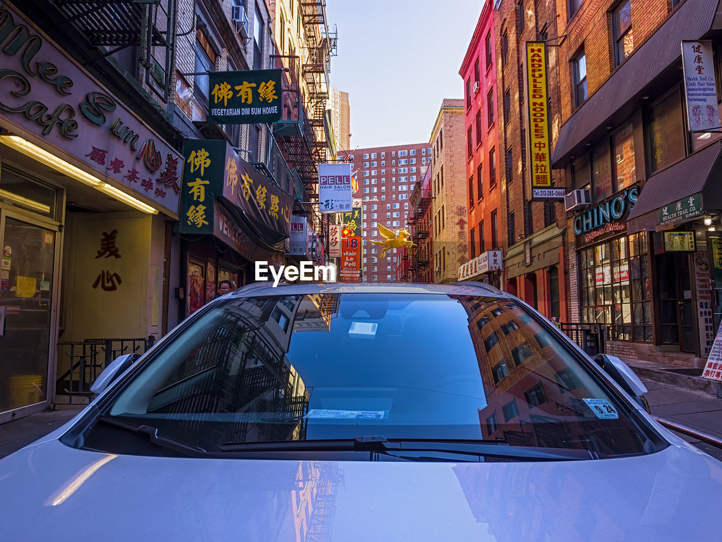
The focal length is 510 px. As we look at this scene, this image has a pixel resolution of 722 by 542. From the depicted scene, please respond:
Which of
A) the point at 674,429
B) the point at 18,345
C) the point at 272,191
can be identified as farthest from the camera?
the point at 272,191

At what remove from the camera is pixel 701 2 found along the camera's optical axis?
404 inches

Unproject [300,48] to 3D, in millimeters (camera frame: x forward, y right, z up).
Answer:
(28633, -3363, 12379)

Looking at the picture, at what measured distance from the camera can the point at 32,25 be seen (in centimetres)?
555

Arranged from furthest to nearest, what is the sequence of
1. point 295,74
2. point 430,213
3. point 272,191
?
point 430,213 > point 295,74 > point 272,191

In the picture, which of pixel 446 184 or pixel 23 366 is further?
pixel 446 184

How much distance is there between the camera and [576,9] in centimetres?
1793

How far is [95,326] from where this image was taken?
9490 mm

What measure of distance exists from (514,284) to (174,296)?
66.9ft

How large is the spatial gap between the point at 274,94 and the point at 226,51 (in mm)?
5293

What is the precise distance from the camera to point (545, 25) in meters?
20.9

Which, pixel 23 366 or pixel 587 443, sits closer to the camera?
pixel 587 443

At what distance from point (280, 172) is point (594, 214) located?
12.4 meters

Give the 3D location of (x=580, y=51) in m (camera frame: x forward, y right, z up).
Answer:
(17.33, 7.36, 7.38)

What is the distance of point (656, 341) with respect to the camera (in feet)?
40.9

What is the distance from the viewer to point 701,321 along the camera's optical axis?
35.2ft

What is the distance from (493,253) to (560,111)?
34.6ft

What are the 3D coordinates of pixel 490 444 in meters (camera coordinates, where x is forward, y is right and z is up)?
(1.65, 0.41, -0.55)

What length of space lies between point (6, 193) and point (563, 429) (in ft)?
24.2

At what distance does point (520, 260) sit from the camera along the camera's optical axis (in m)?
24.7

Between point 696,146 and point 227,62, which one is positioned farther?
point 227,62

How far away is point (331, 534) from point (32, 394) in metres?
7.78

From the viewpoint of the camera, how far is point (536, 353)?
2.25 meters
